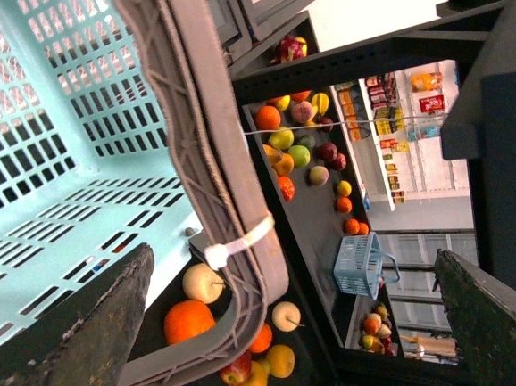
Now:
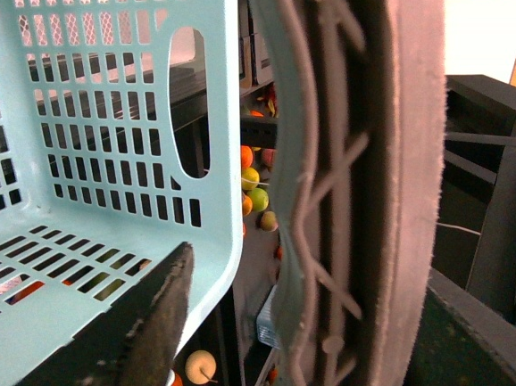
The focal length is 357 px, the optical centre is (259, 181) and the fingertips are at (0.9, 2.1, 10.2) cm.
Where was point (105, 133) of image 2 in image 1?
[116, 89]
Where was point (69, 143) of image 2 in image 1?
[93, 108]
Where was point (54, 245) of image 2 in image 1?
[105, 187]
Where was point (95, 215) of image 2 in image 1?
[128, 162]
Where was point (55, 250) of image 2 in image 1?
[107, 189]
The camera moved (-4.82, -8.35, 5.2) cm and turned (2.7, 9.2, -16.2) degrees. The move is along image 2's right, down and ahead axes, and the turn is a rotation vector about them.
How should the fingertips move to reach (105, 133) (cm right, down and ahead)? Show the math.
Match in image 1: (116, 89)
Lens distortion: small
With the camera's turn undone = (116, 89) rotated by (-2.7, -9.2, 16.2) degrees = (80, 54)
Shift in y = 54 - 133 = -79 px
Pixels from centre = 54 - 181 = -127 px
Depth = (focal length * move down - pixels from centre * move ahead) / shift = (357 * (-8.35) - (-127) * 5.2) / (-79) = (-2980.95 - (-660.4)) / (-79) = -2320.55 / (-79) = 29.4 cm
Right of the camera = (x - centre x) * depth / focal length = (105 - 259) * 29.4 / 357 = -12.7 cm
Down from the camera = (y - centre y) * depth / focal length = (133 - 181) * 29.4 / 357 = -4.0 cm
Offset = (right, down, depth) - fingertips = (-12.7, -4.0, 29.4) - (0.9, 2.1, 10.2) = (-13.6, -6.1, 19.2) cm
If I closed now, would that point be between the fingertips? no
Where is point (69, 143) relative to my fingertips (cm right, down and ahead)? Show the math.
Match in image 1: (93, 108)
Lens distortion: small
With the camera's turn undone = (93, 108) rotated by (-2.7, -9.2, 16.2) degrees = (48, 65)
Shift in y = 65 - 143 = -78 px
Pixels from centre = 65 - 181 = -116 px
Depth = (focal length * move down - pixels from centre * move ahead) / shift = (357 * (-8.35) - (-116) * 5.2) / (-78) = (-2980.95 - (-603.2)) / (-78) = -2377.75 / (-78) = 30.5 cm
Right of the camera ~ -16.4 cm
Down from the camera ~ -3.3 cm
Offset = (right, down, depth) - fingertips = (-16.4, -3.3, 30.5) - (0.9, 2.1, 10.2) = (-17.3, -5.4, 20.3) cm
If I closed now, would that point be between the fingertips? no
